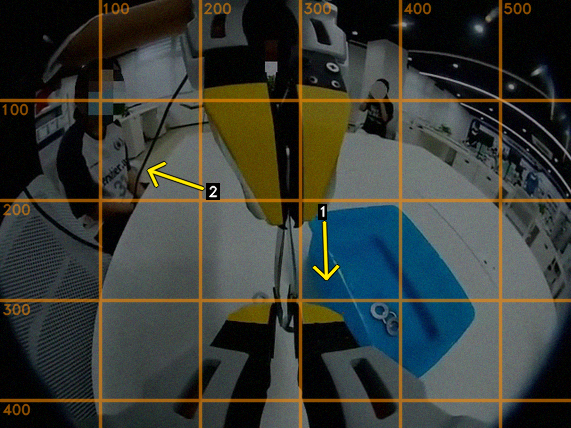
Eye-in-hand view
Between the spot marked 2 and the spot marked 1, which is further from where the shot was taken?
the spot marked 2
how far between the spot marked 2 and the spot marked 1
99.1 in
